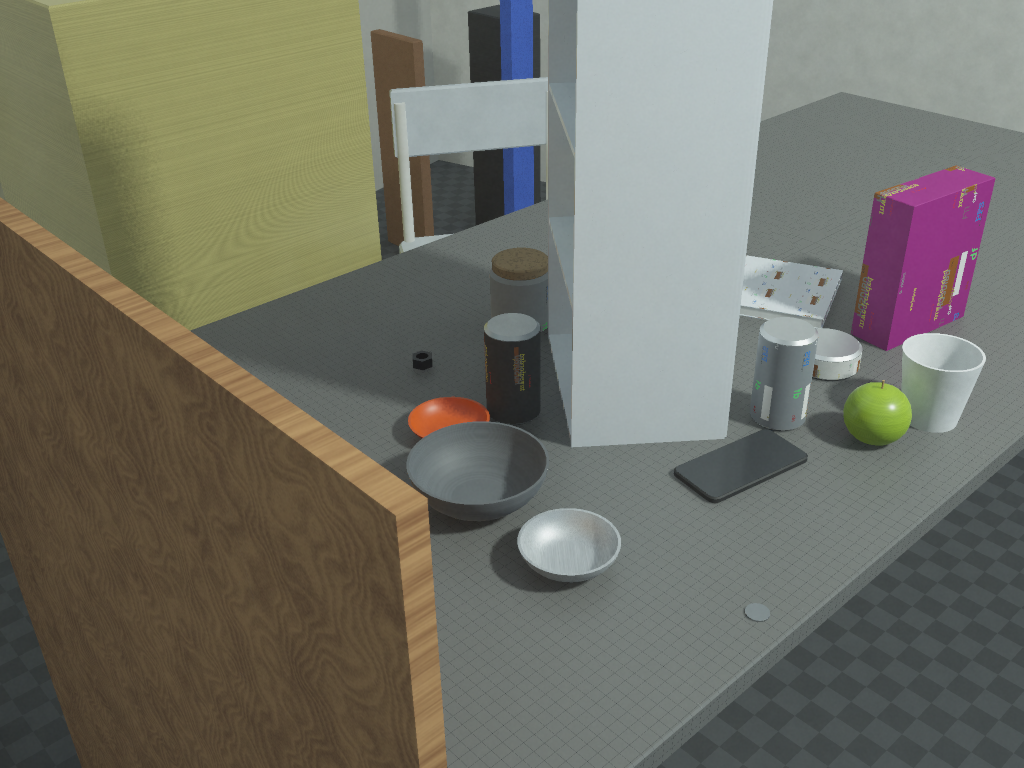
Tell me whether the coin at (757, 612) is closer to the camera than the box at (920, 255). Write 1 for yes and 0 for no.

1

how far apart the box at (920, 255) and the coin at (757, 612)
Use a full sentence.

distance from the box at (920, 255) to the coin at (757, 612) is roughly 603mm

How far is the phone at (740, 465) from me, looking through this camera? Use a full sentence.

The distance between the lens and the phone at (740, 465) is 1174mm.

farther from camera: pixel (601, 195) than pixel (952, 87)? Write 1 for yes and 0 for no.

0

